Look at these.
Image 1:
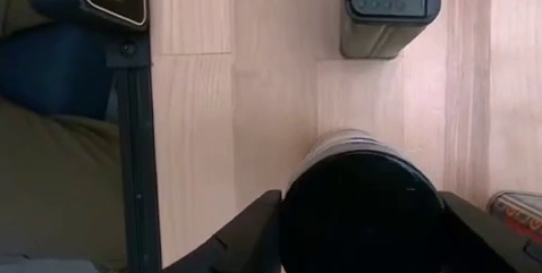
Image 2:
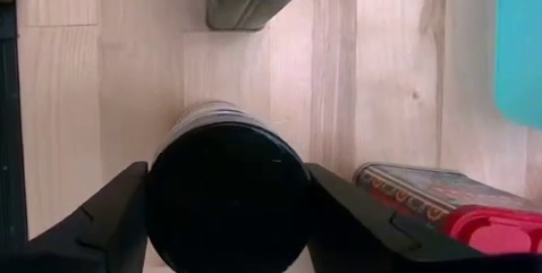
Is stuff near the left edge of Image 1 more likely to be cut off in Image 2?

yes

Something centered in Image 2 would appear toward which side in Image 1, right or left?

right

